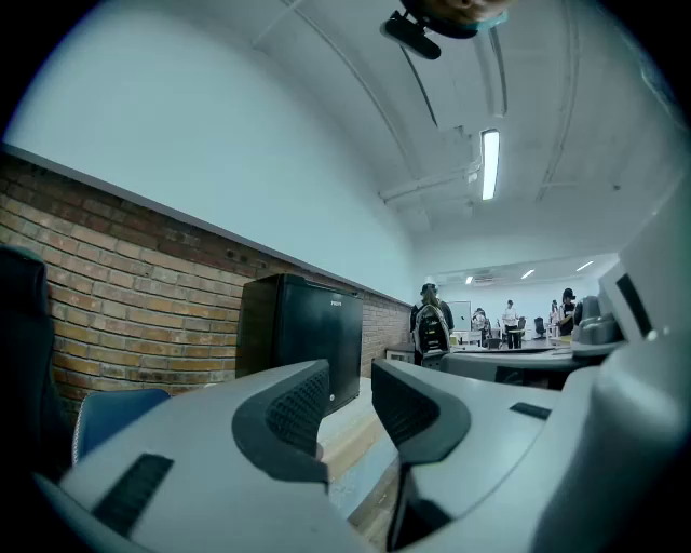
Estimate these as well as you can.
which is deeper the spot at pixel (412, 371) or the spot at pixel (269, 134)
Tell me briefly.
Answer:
Farther: the spot at pixel (269, 134)
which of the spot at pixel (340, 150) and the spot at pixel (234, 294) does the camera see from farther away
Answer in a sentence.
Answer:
That's the spot at pixel (340, 150).
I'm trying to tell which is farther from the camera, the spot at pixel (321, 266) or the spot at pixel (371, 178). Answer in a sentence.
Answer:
That would be the spot at pixel (371, 178).
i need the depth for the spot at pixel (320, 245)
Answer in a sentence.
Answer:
I'd estimate 108 cm.
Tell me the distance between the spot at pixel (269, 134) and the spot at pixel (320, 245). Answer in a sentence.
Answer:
That's roughly 80 cm.
